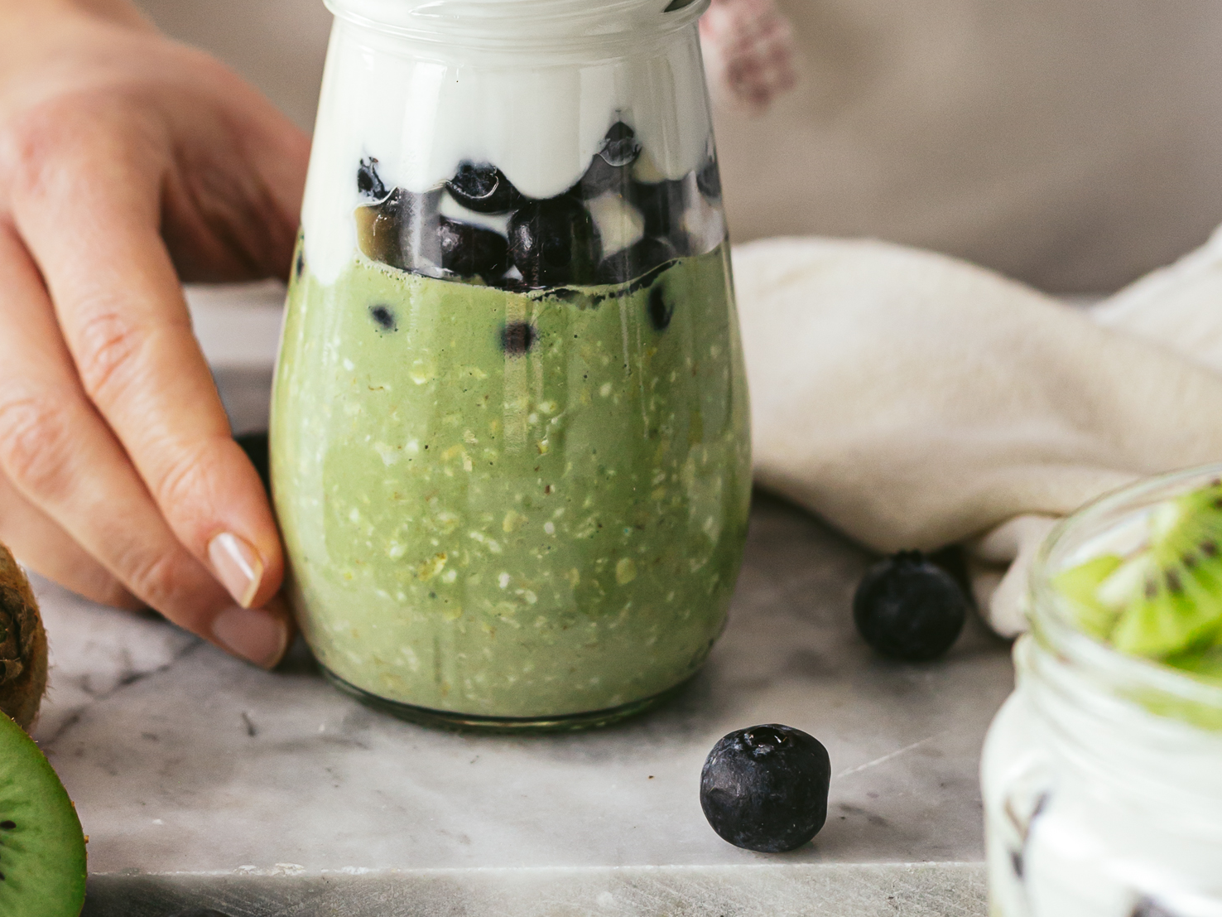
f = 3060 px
(1) Checking: how far is the blueberry at (767, 788) from my camera right now?
Solution: roughly 44.5 cm
(2) If I'm looking through this camera, how far away is point (577, 673)?
Solution: roughly 47.2 cm
(3) Say the depth of point (158, 498).
Solution: roughly 49.6 cm
(4) From where this photo was taken, how far away is point (567, 424)?
Solution: roughly 45.8 cm
(5) I need the actual distance from the blueberry at (767, 788) to point (567, 424), not the on-screen one.
Solution: roughly 6.1 cm
(6) What is the depth value of point (251, 692)?
Solution: roughly 49.9 cm
